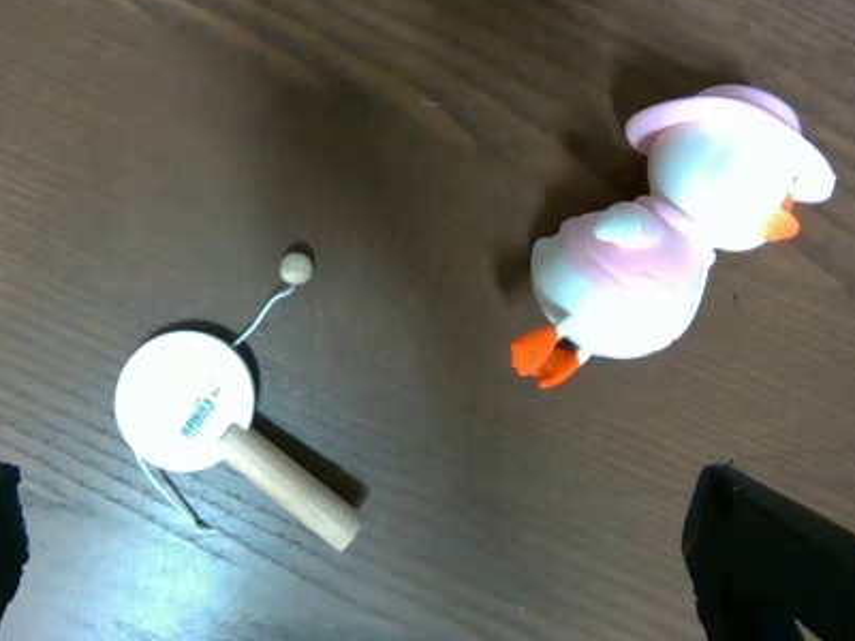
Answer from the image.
1. Which direction, left or right as seen in the image, should the wooden handle at (261, 462) be nudged to get it closer to the pink-and-white toy at (623, 266)?
right
2. If I add a logo on one half, which half keeps it off the wooden handle at (261, 462), right or left?
right
